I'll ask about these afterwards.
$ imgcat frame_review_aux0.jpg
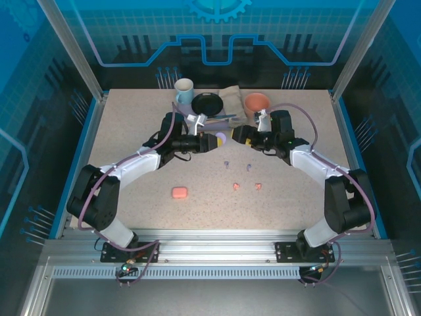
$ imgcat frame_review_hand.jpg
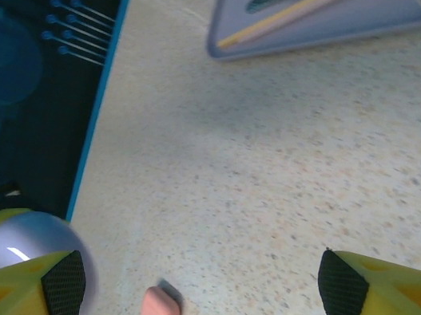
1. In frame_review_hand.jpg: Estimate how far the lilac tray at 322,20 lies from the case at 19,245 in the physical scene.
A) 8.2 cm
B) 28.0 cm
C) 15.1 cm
B
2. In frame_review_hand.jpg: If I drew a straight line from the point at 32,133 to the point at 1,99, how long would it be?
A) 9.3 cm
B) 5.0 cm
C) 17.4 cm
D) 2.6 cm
A
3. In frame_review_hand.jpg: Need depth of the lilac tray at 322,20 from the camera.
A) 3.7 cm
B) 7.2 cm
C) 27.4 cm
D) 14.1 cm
C
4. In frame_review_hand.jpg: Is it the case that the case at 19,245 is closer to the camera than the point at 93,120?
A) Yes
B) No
A
